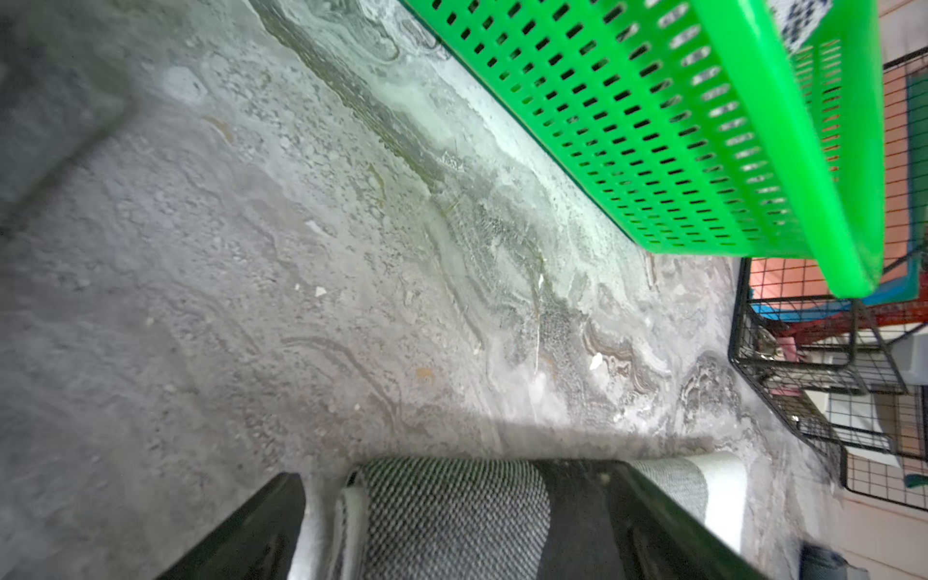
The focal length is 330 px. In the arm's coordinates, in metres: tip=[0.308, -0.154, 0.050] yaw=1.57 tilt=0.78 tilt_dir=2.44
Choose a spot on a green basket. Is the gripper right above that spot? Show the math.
Green basket: at (653, 124)
Going straight down, the gripper lands at: (404, 442)
Gap right in the picture ~ 0.075 m
Gap up in the picture ~ 0.115 m
Picture right, in the arm's axes = (cos(yaw), sin(yaw)) = (cos(1.57), sin(1.57)) = (0.001, 1.000)
Picture up, in the arm's axes = (-sin(yaw), cos(yaw)) = (-1.000, 0.001)
Move = gap right * picture right + gap up * picture up = 0.075 * (0.001, 1.000) + 0.115 * (-1.000, 0.001) = (-0.115, 0.075) m
New position = tip + move = (0.308, -0.154) + (-0.115, 0.075) = (0.193, -0.079) m
Distance to move = sqrt((-0.115)**2 + 0.075**2) = 0.137 m
Lined up (within 0.02 m)? 0.137 >= 0.02, so no
